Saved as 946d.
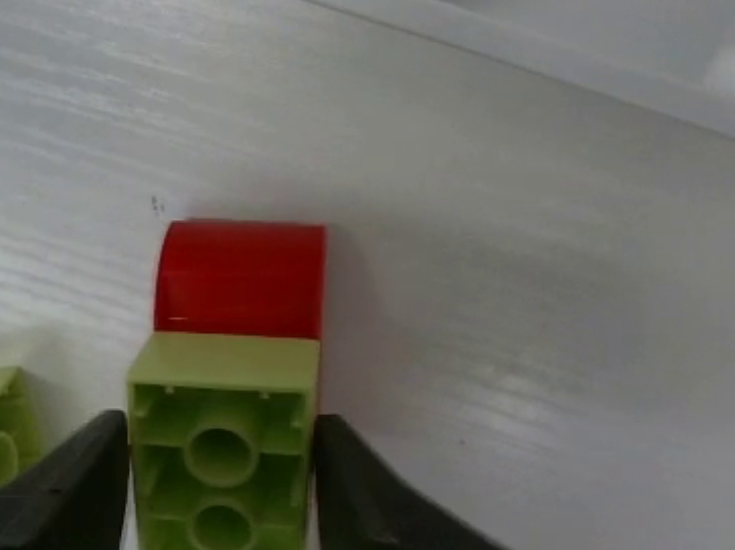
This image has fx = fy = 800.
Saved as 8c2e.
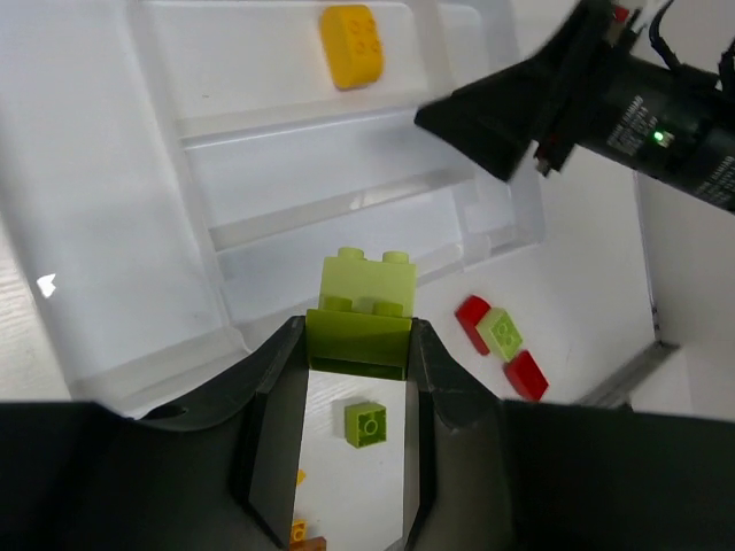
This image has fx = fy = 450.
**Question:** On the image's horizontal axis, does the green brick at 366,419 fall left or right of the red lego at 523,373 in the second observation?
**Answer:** Left.

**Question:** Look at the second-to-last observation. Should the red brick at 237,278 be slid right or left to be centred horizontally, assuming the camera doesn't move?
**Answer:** Right.

